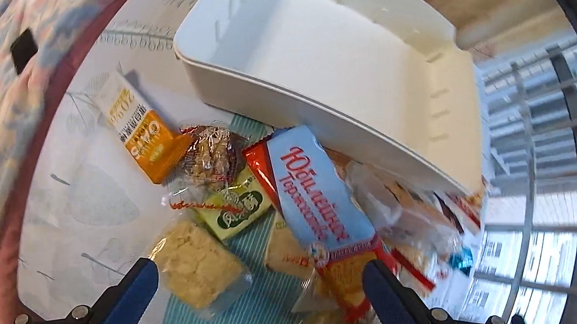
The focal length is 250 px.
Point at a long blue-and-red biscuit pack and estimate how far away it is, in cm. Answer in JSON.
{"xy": [289, 161], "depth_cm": 17.0}
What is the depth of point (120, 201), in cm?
19.5
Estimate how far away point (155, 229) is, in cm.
19.8
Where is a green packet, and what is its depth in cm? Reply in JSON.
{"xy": [246, 195], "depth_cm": 19.3}
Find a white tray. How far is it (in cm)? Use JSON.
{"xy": [299, 32], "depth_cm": 23.1}
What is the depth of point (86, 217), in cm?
18.8
